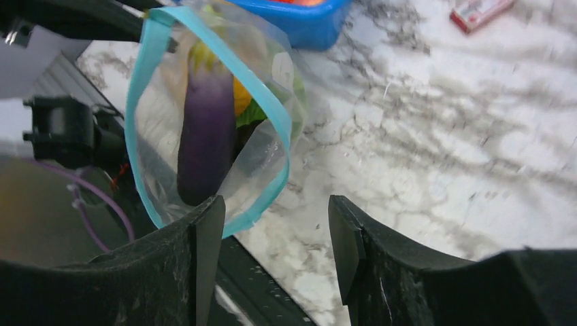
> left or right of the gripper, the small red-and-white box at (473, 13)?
Right
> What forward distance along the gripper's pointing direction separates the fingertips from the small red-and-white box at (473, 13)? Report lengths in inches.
Approximately 12.6 inches
